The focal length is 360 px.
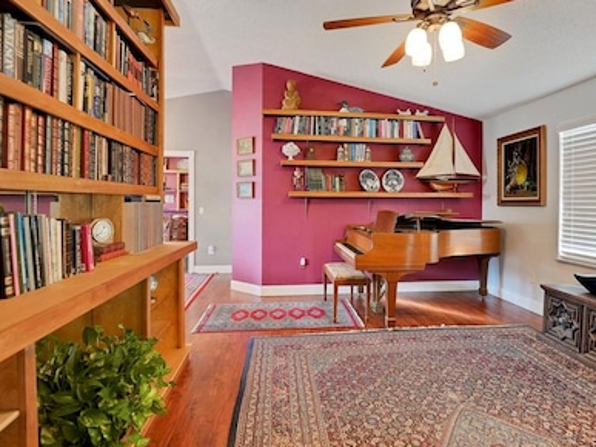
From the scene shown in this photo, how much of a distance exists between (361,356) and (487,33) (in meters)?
2.20

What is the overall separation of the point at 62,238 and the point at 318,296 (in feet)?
10.6

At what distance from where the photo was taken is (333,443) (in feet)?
5.69

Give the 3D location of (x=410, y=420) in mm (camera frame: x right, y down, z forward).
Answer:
(588, 998, 1879)

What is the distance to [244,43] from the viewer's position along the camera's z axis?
370 centimetres

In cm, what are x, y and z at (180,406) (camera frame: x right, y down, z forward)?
(-63, 100, 213)

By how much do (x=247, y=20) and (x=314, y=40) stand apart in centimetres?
64

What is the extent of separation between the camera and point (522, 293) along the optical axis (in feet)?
12.6

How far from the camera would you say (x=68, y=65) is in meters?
1.36

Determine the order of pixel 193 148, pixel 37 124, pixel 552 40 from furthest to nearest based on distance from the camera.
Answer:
1. pixel 193 148
2. pixel 552 40
3. pixel 37 124

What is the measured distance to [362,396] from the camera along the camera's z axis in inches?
83.0

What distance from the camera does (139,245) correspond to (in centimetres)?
211

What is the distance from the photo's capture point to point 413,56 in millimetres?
1960

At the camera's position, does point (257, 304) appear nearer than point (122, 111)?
No

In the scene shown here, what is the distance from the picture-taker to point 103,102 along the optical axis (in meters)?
1.64

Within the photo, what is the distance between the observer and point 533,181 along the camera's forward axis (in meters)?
3.62

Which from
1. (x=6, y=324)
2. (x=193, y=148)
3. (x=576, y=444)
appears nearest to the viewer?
(x=6, y=324)

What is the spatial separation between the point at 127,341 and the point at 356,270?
88.9 inches

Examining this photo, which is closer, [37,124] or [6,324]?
[6,324]

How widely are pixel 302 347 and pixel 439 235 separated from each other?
168cm

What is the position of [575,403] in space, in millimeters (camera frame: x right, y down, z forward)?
(1556, 994, 1973)

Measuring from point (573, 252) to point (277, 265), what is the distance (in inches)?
120

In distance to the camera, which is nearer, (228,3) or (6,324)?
(6,324)
